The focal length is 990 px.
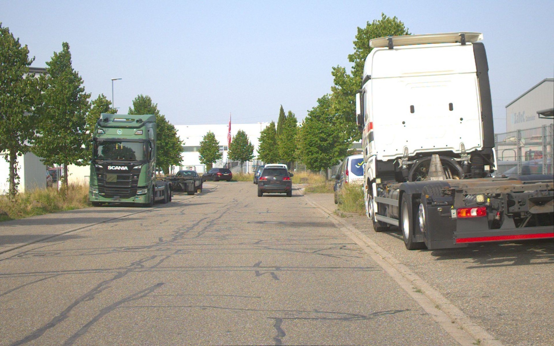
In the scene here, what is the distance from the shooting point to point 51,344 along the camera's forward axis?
812cm

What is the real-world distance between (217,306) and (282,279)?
2.75 metres

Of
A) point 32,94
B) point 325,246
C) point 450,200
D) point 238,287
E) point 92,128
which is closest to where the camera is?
point 238,287

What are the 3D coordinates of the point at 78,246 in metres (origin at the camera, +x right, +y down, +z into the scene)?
(-3.66, 1.44, 18.42)

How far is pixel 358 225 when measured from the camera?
23.3 meters

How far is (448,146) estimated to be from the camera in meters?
19.7

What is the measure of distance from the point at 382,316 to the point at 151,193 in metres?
31.1

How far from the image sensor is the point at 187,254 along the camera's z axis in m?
15.8

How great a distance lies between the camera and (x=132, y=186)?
40.1 m

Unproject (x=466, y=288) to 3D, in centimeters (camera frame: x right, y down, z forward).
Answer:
(216, 134, 1116)

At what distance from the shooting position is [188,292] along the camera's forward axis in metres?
11.3

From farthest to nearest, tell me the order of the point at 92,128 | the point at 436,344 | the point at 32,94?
the point at 92,128 → the point at 32,94 → the point at 436,344

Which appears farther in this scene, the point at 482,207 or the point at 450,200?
the point at 450,200

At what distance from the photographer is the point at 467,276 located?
40.4 ft

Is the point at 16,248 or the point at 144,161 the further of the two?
the point at 144,161

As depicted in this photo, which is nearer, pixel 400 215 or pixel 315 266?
pixel 315 266

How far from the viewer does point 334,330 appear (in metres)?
8.73

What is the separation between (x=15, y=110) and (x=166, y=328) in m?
23.4

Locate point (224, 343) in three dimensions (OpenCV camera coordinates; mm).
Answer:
(-415, 1420, 8114)

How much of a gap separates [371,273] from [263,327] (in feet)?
14.8

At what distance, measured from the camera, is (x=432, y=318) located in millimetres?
9469

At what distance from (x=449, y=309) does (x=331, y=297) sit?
1510 millimetres

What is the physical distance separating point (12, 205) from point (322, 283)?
1910 centimetres
